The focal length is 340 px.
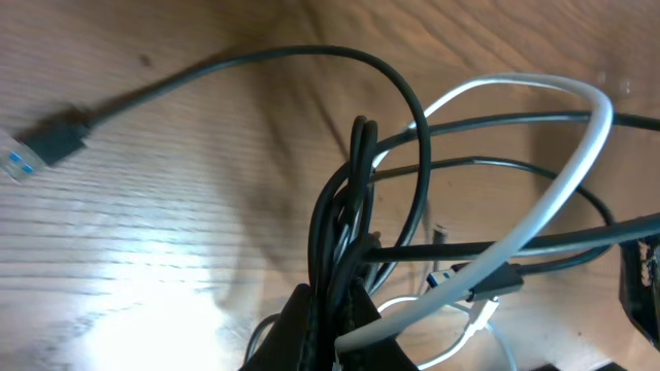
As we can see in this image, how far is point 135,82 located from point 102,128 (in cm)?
2.8

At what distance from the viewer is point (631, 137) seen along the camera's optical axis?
0.449 meters

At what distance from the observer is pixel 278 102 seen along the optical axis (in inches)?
8.02

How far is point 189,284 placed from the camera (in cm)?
20.8

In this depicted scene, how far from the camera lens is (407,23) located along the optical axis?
23.2 cm

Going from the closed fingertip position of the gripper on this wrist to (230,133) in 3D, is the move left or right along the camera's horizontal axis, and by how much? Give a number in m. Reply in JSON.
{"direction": "left", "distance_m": 0.059}

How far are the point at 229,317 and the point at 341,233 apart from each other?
0.164m

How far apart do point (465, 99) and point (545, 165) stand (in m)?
0.156

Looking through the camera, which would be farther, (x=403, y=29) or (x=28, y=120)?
(x=403, y=29)

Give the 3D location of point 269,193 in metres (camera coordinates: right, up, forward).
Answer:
(-0.041, -0.005, 0.218)

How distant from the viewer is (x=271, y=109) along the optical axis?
7.98 inches

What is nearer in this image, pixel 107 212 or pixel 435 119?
pixel 107 212

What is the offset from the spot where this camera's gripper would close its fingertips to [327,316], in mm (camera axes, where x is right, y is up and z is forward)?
(0, 1, -13)

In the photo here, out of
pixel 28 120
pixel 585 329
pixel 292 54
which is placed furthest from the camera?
pixel 585 329

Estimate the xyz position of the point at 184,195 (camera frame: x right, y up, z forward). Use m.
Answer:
(-0.086, -0.006, 0.192)

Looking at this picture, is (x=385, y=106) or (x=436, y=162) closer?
(x=385, y=106)

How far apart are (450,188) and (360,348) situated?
0.259m

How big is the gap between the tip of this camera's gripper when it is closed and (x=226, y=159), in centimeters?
13.0

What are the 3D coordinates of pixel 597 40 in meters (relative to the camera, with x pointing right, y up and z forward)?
(0.278, 0.152, 0.347)

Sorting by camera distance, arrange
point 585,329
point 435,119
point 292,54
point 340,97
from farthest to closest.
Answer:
point 585,329 > point 435,119 > point 340,97 > point 292,54

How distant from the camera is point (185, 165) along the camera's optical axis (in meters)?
0.188

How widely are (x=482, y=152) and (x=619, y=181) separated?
31.4cm

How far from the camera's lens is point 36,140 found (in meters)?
0.152

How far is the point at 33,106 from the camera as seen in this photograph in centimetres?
15.0

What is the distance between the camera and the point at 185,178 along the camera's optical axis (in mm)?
190

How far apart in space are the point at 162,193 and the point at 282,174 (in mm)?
71

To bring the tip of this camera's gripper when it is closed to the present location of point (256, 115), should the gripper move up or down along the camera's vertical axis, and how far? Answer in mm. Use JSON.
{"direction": "up", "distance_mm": 75}
